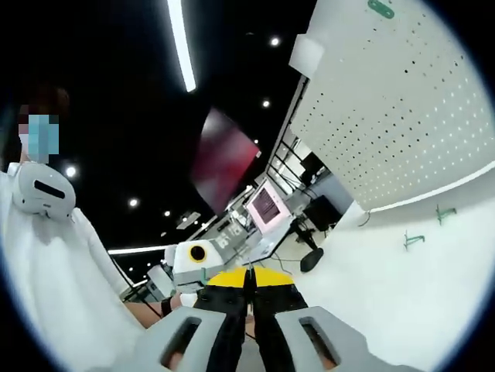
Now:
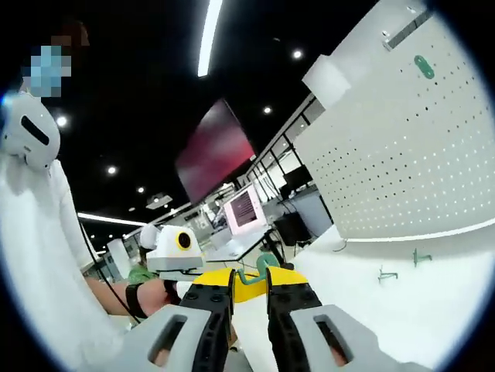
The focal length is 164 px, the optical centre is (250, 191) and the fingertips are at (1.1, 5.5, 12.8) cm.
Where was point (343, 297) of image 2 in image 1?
[372, 273]
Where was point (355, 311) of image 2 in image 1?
[385, 285]
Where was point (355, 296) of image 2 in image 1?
[384, 269]
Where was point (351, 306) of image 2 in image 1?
[381, 280]
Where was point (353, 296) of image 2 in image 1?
[381, 269]
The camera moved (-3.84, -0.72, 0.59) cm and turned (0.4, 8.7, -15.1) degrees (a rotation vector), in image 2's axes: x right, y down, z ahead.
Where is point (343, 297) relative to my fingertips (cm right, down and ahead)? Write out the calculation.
In image 1: (372, 273)
Lens distortion: large, but it mostly cancels out here
With the camera's turn undone = (372, 273) rotated by (-0.4, -8.7, 15.1) degrees = (315, 291)
Disparity in x = 315 - 343 = -28 px
Pixels from centre = 315 - 250 = 65 px
Depth = (focal length * move right - pixels from centre * move ahead) / disparity = (164 * (-3.84) - 65 * 0.59) / (-28) = (-629.76 - 38.35) / (-28) = -668.11 / (-28) = 23.9 cm
Right of the camera ≈ 18.7 cm
Down from the camera ≈ 21.4 cm
Offset = (right, down, depth) - fingertips = (18.7, 21.4, 23.9) - (1.1, 5.5, 12.8) = (17.6, 15.9, 11.1) cm
Is that point where the fingertips would close? no
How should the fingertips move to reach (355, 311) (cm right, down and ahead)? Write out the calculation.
In image 1: (385, 285)
Lens distortion: too large to triangulate
Depth ≈ 18.6 cm
Right of the camera ≈ 18.8 cm
Down from the camera ≈ 21.5 cm
Offset = (right, down, depth) - fingertips = (18.8, 21.5, 18.6) - (1.1, 5.5, 12.8) = (17.7, 16.0, 5.8) cm
Is that point where the fingertips would close? no
